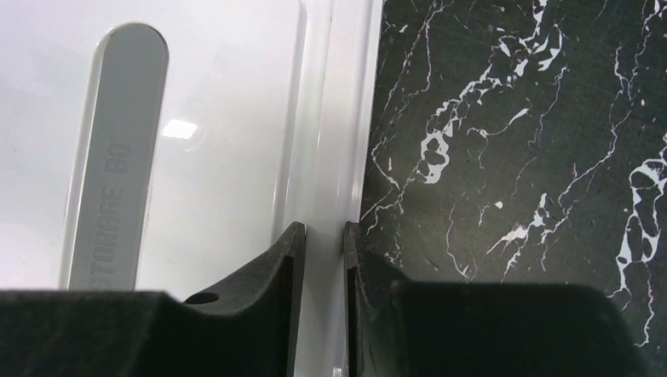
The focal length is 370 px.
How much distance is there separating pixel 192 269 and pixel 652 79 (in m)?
0.347

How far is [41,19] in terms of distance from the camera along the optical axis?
172 mm

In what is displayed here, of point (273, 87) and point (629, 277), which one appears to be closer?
point (273, 87)

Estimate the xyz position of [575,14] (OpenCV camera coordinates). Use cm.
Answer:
(19.2, -13.9, 28.5)

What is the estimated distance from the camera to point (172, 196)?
16.2cm

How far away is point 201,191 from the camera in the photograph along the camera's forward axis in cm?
16.1

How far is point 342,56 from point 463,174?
175 mm

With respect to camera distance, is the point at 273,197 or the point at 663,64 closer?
the point at 273,197

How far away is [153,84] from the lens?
0.545ft

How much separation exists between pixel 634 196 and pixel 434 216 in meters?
0.149

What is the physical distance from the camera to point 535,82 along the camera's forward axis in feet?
0.939

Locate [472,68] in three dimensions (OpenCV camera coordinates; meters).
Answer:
(0.112, -0.097, 0.294)

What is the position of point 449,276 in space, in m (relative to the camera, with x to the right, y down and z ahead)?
(0.091, 0.069, 0.287)

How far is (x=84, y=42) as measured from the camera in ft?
0.556

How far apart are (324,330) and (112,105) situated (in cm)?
13.6

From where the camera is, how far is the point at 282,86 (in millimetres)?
159

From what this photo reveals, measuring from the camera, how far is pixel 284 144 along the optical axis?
15.8 centimetres

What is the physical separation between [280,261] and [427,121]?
23.0 cm

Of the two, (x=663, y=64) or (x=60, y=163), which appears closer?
(x=60, y=163)

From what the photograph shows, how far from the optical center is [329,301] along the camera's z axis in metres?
0.150

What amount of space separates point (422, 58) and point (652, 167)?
0.635 feet
